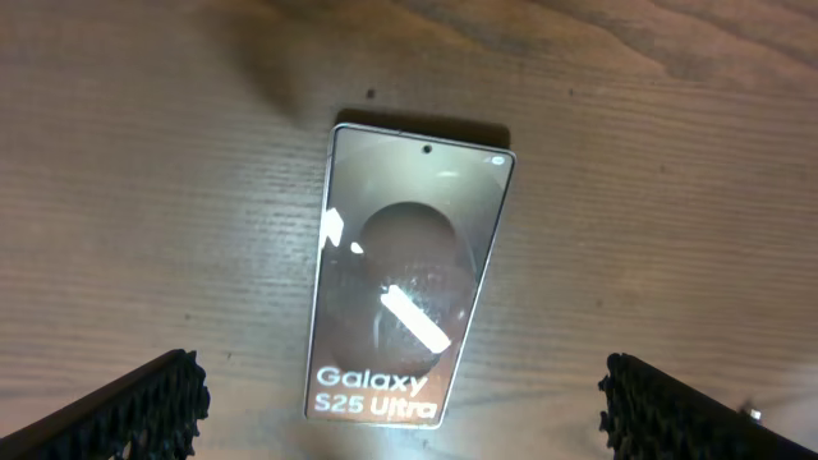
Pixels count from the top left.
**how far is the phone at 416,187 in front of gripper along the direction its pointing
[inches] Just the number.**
3.7

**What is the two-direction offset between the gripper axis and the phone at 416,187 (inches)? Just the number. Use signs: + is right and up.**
[+0.1, +0.5]

